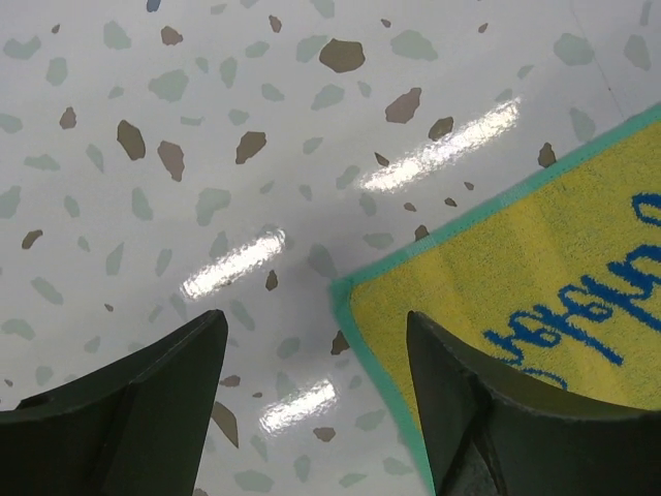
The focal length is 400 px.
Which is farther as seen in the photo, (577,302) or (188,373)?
(577,302)

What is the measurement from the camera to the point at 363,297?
0.662 ft

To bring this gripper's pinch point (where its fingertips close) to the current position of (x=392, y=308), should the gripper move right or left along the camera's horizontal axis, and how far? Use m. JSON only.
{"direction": "right", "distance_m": 0.036}

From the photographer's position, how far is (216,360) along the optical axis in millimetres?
135

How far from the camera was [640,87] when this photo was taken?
0.186 meters

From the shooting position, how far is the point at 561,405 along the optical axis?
66 mm

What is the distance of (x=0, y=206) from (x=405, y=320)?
0.713 feet

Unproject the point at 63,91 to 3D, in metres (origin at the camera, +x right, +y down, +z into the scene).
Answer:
(-0.137, -0.080, 0.200)

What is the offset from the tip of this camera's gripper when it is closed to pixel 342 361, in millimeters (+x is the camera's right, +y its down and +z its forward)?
(11, 32, 58)

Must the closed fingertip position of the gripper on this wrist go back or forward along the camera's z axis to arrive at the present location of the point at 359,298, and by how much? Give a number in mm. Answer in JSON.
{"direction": "forward", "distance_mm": 54}

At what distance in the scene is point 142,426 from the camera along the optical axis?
0.269 ft

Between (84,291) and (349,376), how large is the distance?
14.6cm

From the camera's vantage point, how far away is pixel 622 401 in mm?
198

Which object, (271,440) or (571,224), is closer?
(571,224)

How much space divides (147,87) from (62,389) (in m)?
0.165

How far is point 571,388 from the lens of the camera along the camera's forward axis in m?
0.199

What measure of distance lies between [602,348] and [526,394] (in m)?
0.157

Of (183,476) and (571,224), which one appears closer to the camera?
(183,476)

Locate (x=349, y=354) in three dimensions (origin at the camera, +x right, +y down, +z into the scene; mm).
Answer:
(6, 53, 206)

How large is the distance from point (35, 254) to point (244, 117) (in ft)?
0.433

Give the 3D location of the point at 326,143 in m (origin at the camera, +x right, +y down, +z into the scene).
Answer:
(-0.005, -0.053, 0.196)

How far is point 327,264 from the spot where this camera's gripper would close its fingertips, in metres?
0.056

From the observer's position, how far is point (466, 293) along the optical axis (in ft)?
0.650

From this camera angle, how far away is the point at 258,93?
0.195 metres

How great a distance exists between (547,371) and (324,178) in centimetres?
14.7
